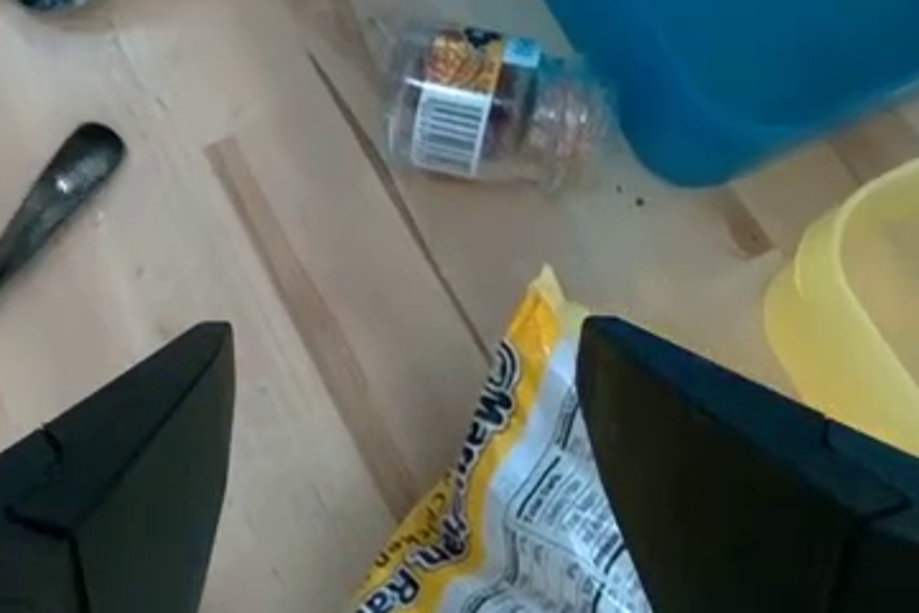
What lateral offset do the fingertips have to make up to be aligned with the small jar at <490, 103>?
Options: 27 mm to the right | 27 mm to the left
27 mm to the right
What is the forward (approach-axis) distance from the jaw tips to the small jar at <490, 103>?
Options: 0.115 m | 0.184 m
0.115 m
